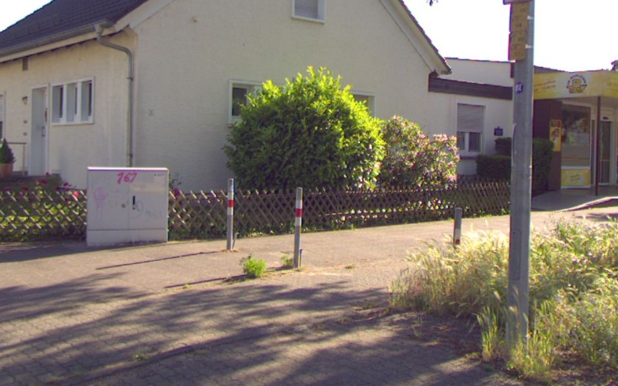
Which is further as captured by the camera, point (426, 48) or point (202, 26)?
point (426, 48)

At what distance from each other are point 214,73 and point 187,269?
667 centimetres

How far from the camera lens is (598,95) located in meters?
21.1

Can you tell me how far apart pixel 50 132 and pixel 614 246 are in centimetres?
1230

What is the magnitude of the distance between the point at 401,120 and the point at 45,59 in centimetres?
830

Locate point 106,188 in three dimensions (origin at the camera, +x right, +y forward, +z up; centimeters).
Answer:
(-281, 979, 6)

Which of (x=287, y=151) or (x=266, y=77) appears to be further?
(x=266, y=77)

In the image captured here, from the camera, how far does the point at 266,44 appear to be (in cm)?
1495

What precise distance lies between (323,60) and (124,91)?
4798 millimetres

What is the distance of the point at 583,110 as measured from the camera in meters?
23.4

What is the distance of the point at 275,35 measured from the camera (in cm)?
1507

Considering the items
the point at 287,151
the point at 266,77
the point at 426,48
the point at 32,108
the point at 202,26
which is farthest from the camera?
the point at 426,48

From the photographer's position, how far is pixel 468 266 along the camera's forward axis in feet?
23.1

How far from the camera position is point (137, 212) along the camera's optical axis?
9.98m

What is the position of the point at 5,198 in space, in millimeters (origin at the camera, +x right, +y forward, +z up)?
(-5275, 12122, -89)

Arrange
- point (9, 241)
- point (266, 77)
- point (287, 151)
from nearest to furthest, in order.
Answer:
point (9, 241)
point (287, 151)
point (266, 77)

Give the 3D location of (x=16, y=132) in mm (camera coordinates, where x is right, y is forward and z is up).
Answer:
(-7434, 17654, 1472)

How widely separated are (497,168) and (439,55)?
321 cm

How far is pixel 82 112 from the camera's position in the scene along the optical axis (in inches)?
579

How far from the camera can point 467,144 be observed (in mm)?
20134

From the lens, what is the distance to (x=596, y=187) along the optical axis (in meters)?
21.4

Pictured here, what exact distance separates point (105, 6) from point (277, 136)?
438 cm

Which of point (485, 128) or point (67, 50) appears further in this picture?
point (485, 128)
